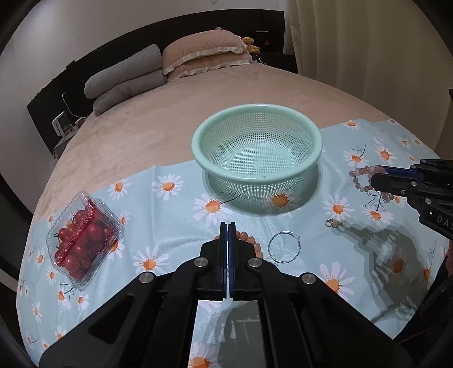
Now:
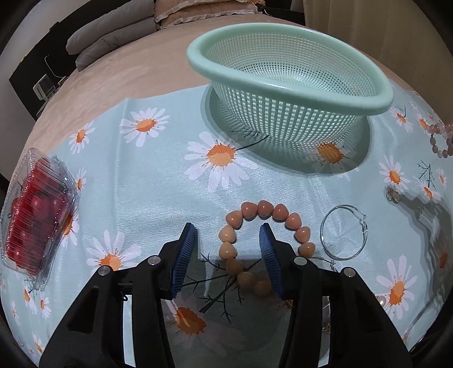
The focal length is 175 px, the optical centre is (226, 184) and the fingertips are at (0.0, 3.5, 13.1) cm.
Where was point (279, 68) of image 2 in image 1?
[255, 136]
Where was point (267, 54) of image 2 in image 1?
[247, 128]
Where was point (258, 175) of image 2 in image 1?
[232, 217]
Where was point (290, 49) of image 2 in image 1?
[261, 122]
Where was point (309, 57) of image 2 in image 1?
[274, 126]
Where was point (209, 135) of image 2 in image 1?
[206, 195]
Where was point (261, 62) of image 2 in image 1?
[243, 134]
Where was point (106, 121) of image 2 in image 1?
[140, 180]
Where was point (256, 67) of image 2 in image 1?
[239, 138]
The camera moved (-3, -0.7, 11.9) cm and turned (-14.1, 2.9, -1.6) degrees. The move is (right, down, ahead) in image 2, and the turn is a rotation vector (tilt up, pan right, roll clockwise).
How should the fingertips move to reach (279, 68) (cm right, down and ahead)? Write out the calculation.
Match in image 1: (255, 136)
Lens distortion: too large to triangulate
Depth ≈ 21.5 cm
Right of the camera ≈ 8.0 cm
Down from the camera ≈ -17.8 cm
Offset = (right, down, depth) - fingertips = (8.0, -17.8, 21.5) - (0.0, 3.5, 13.1) = (8.0, -21.3, 8.4) cm
Between the fingers? no
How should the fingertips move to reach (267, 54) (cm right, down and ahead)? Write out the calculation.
Match in image 1: (247, 128)
Lens distortion: too large to triangulate
Depth ≈ 20.0 cm
Right of the camera ≈ 6.0 cm
Down from the camera ≈ -19.2 cm
Offset = (right, down, depth) - fingertips = (6.0, -19.2, 20.0) - (0.0, 3.5, 13.1) = (6.0, -22.7, 6.9) cm
Between the fingers? no
